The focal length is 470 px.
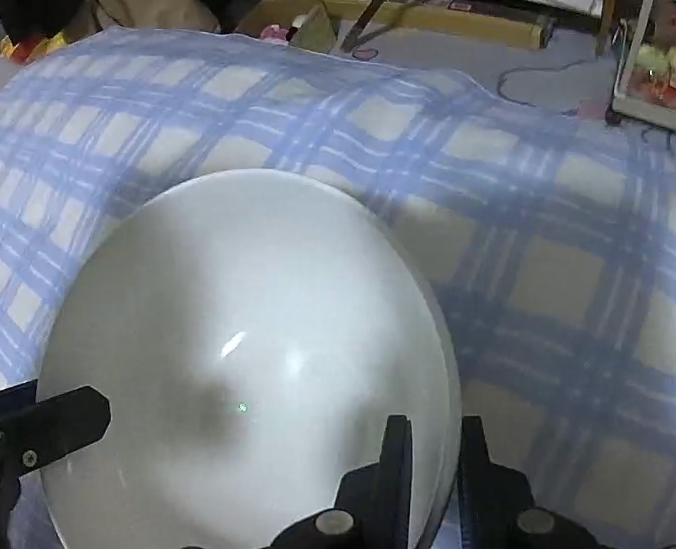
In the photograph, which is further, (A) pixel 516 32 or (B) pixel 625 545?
(A) pixel 516 32

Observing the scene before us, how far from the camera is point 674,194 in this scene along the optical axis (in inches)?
6.36

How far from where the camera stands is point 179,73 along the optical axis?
0.872ft

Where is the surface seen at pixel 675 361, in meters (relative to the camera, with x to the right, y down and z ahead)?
(0.115, 0.029, 0.131)

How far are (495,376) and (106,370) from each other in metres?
0.14

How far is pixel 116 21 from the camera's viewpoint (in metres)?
0.87

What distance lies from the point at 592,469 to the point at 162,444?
150mm

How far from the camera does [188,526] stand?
14.4 centimetres

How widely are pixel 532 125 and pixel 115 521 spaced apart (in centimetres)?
23.8

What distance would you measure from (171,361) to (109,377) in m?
0.03

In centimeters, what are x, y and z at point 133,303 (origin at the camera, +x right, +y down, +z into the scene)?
(-7.3, 0.9, 15.7)

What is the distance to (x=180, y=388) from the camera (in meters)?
0.17

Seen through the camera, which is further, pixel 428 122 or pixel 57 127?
pixel 57 127

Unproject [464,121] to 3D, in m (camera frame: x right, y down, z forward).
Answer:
(0.056, -0.072, 0.205)

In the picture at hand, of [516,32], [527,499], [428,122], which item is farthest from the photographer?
[516,32]

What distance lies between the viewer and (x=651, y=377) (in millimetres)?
131

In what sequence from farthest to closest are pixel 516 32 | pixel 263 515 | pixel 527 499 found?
pixel 516 32 > pixel 263 515 > pixel 527 499

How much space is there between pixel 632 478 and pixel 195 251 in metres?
0.16

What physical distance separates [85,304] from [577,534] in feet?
0.51

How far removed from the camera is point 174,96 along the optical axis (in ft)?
0.83

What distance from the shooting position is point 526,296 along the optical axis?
0.15 meters

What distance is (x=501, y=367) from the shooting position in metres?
0.15
